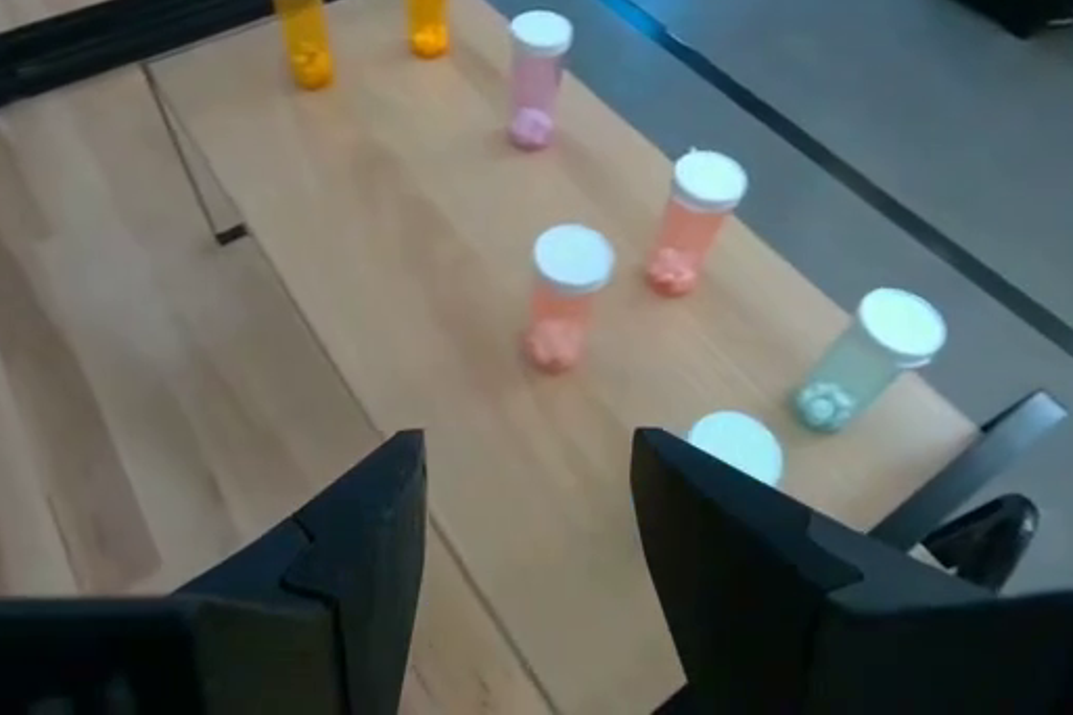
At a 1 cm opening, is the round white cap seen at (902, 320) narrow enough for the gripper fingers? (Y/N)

N

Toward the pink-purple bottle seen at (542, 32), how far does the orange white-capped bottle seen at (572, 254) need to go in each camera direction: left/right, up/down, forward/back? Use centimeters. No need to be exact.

left: 0, then up: 11, then forward: 7

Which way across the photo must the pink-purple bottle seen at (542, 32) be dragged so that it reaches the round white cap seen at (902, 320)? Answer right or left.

right

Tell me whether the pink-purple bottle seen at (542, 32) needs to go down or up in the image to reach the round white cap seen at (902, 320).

down

